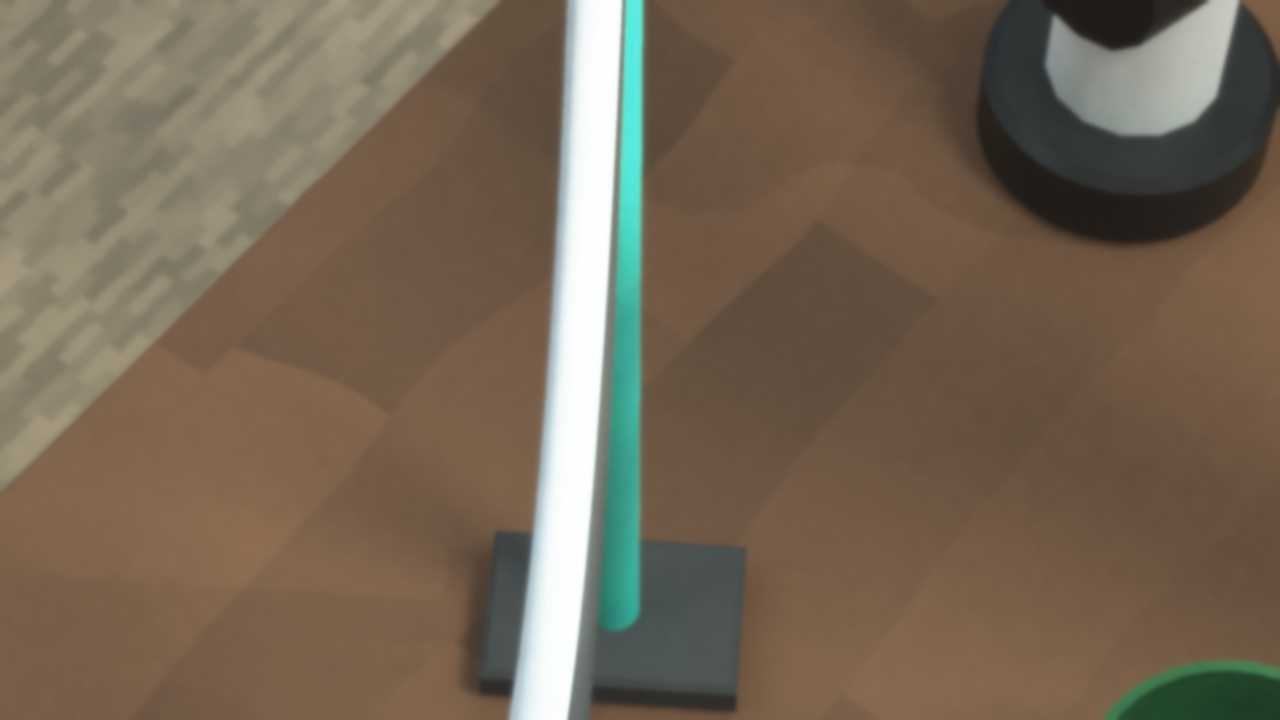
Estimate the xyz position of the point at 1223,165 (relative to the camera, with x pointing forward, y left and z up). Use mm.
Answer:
(1103, -185, 62)

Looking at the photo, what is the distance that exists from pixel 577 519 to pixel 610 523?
250 millimetres

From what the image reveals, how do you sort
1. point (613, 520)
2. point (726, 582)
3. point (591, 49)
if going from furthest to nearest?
point (726, 582) > point (613, 520) > point (591, 49)

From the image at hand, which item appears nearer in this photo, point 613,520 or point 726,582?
point 613,520

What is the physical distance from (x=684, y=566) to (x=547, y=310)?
11.1 cm

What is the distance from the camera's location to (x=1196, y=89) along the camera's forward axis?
109.4 cm

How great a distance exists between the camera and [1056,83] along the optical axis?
3.648 ft

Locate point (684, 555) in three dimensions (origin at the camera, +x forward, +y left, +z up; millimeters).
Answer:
(1047, -13, -59)

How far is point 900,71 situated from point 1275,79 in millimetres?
125

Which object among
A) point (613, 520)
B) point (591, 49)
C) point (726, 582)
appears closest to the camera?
point (591, 49)

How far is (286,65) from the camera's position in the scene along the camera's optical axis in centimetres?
202.7

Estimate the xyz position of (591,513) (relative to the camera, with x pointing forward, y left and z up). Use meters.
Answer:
(0.791, 0.011, -0.035)

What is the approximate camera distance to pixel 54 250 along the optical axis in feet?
6.42

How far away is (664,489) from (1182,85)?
0.20 metres

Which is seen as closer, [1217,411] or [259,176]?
[1217,411]

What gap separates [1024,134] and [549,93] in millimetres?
161

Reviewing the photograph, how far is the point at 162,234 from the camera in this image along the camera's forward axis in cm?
196.3

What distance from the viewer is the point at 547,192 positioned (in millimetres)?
1137

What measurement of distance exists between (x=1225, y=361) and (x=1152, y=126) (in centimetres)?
7.8

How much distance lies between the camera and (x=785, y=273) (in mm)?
1120

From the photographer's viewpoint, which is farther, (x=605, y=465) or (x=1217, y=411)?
(x=1217, y=411)

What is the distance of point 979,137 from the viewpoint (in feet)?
3.75

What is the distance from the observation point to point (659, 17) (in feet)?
3.86
